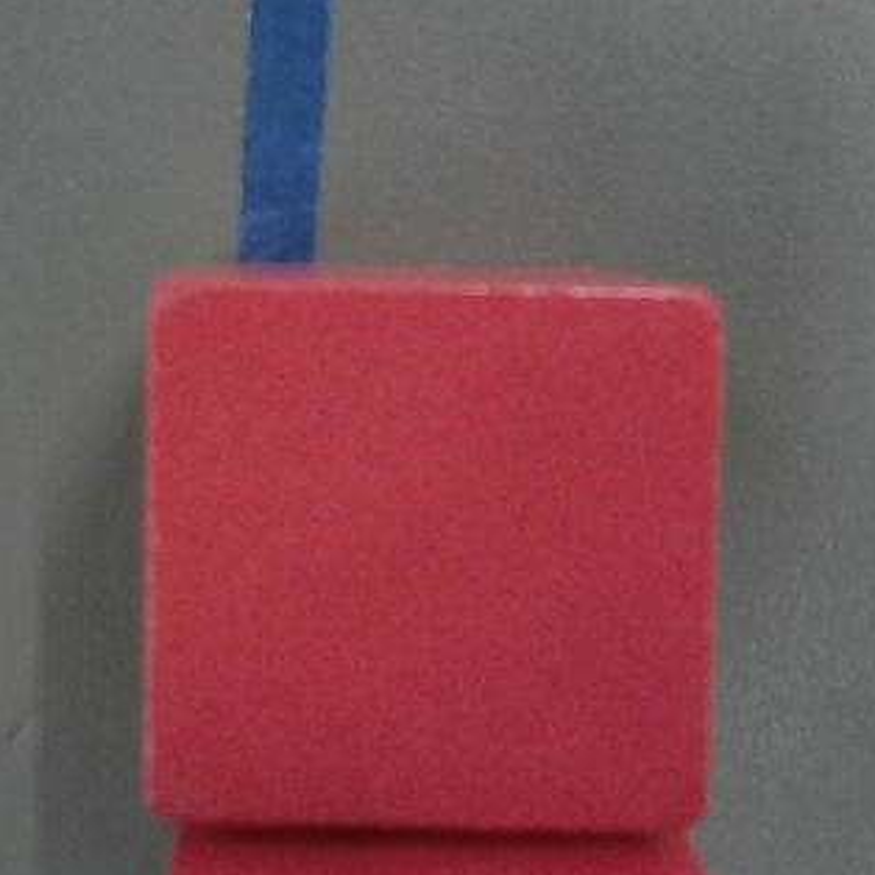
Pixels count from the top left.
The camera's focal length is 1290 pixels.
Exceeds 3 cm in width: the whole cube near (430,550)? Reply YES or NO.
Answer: YES.
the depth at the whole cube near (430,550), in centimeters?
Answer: Approximately 11.5 cm.
